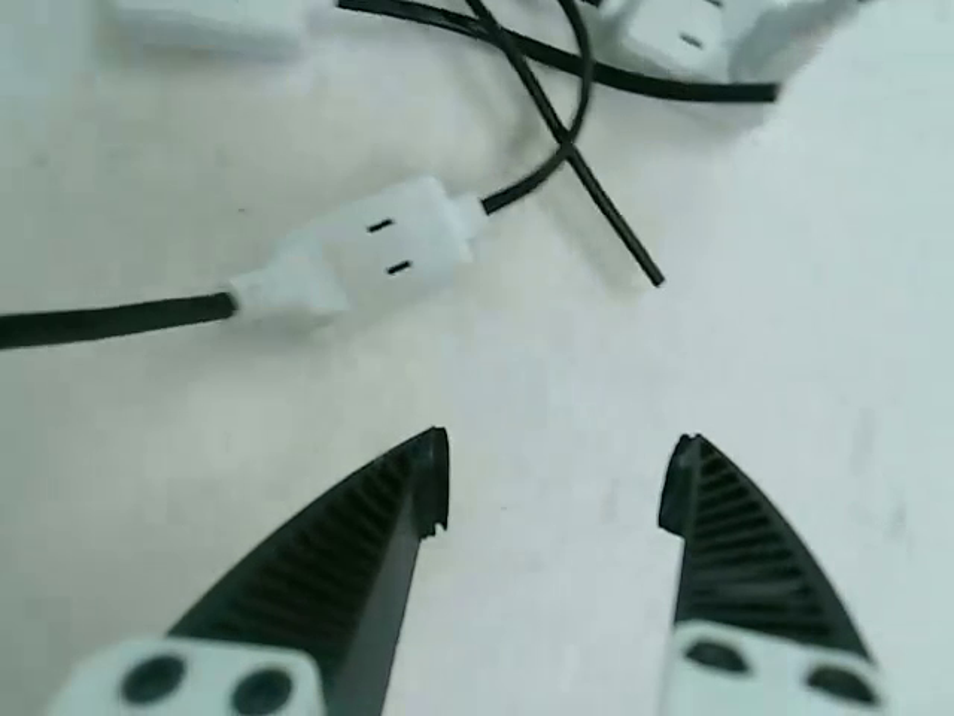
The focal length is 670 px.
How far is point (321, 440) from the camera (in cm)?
19.6
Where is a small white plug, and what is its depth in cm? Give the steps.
Pixel: (389, 246)
Edges: (239, 309), (482, 210)
Apparent size = sqrt((482 - 239)^2 + (309 - 210)^2) = 262 px
Physical size: about 7.2 cm
Distance from the camera = focal length * physical size / apparent size = 670 * 7.2 / 262 = 18.4 cm
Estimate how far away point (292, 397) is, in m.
0.194
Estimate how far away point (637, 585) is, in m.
0.203
